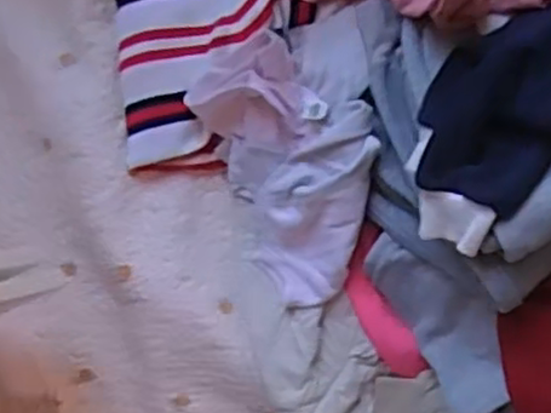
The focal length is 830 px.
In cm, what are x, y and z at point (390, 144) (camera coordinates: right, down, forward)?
(12.2, -6.4, 84.8)

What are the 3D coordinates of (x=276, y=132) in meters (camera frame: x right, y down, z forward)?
(0.008, -0.082, 0.941)

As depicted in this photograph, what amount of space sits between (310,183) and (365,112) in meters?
0.10

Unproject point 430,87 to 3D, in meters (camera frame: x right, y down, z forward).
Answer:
(0.153, -0.115, 0.788)

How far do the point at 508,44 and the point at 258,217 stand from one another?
364mm

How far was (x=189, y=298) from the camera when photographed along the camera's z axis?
3.191 ft

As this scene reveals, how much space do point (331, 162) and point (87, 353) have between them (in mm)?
377

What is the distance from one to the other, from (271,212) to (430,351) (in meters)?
0.23

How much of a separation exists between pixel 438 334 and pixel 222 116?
1.126ft

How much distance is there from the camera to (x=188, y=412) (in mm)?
983

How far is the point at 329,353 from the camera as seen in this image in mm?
933

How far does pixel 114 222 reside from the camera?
99.7 centimetres

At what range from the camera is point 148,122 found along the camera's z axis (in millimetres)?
975

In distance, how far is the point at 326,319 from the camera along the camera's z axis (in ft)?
3.06

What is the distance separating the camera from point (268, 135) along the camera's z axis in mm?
941

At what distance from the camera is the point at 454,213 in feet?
2.37

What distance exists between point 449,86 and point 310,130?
18.7 centimetres

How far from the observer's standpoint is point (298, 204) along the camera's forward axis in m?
0.89
